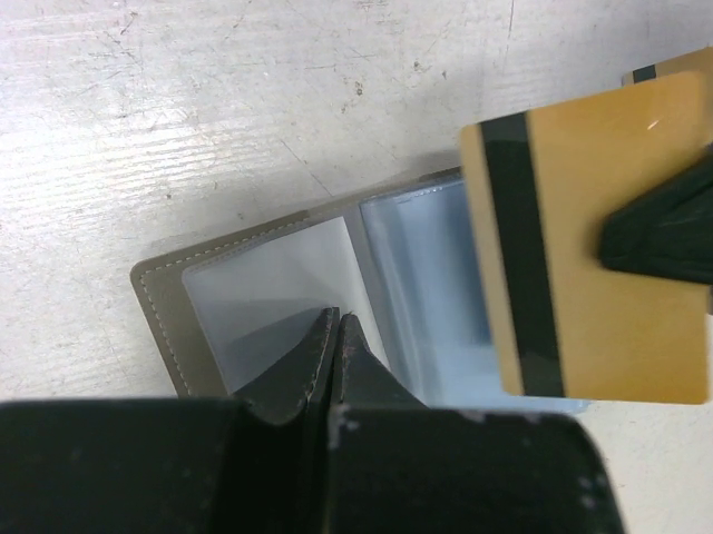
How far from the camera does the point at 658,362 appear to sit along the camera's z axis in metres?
0.114

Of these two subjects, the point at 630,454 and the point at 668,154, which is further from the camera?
the point at 630,454

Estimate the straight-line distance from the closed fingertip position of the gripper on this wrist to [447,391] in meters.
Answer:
0.052

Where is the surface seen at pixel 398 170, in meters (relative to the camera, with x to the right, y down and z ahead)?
(0.016, -0.037, 0.160)

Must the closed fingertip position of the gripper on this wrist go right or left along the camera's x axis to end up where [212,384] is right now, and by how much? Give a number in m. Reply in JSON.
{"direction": "left", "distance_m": 0.045}

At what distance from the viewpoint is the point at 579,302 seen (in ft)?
0.385

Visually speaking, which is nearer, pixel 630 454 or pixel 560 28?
pixel 560 28

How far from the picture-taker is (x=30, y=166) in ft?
0.415

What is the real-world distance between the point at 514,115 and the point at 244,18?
3.53 inches

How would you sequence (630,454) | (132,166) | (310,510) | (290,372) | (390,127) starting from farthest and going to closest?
(630,454), (390,127), (132,166), (290,372), (310,510)

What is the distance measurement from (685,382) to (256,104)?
0.148m

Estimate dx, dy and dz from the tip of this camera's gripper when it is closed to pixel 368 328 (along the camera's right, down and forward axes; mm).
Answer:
(10, 3, 8)

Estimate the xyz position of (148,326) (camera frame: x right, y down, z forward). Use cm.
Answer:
(-6.7, 1.8, 14.3)

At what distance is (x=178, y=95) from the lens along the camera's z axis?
0.444 feet

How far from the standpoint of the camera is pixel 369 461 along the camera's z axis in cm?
3.1

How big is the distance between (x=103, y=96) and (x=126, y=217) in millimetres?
36

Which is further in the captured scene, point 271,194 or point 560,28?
point 560,28

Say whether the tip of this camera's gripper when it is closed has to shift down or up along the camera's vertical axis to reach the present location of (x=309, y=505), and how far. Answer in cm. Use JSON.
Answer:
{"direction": "down", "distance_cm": 1.9}

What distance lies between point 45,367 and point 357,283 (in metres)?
0.103

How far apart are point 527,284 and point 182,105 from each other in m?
0.117

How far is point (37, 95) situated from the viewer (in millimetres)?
124

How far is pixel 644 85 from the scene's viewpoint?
97 mm

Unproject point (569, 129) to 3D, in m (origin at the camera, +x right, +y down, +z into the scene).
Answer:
(0.052, -0.035, 0.105)

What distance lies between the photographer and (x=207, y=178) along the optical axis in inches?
5.57

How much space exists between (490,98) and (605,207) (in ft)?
0.258

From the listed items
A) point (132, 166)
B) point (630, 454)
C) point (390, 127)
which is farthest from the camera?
point (630, 454)

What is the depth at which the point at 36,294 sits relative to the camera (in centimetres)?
13.2
